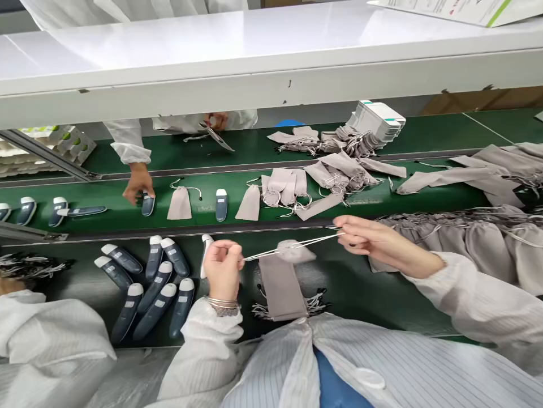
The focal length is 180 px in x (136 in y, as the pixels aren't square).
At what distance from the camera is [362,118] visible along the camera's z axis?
844 mm

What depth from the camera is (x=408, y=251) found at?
0.268 meters

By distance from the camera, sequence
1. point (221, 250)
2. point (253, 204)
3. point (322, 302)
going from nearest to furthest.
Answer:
point (221, 250)
point (322, 302)
point (253, 204)

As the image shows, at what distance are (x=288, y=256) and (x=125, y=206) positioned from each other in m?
0.675

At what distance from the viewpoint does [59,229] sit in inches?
22.67

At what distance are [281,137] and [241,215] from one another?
55.7 cm

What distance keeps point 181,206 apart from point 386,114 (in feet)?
2.984

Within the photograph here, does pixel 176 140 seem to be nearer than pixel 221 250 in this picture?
No

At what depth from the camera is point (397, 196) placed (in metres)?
0.694

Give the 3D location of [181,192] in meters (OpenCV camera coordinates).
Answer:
(-0.338, -0.057, 0.646)

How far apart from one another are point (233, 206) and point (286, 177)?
0.238 m

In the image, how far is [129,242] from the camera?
22.57 inches

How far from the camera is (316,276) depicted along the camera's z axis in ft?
1.686

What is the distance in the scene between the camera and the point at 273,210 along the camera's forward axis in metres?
0.626

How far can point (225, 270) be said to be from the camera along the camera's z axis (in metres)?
0.302

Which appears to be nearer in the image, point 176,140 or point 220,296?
point 220,296

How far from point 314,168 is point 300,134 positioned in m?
0.293

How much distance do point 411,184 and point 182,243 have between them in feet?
2.673

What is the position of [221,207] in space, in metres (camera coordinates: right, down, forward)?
(-0.177, 0.016, 0.622)

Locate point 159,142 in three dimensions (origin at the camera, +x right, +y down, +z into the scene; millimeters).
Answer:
(-596, -432, 910)

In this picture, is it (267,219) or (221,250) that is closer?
(221,250)

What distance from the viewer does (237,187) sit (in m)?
0.712

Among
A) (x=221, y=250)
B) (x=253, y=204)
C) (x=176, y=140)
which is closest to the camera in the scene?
(x=221, y=250)
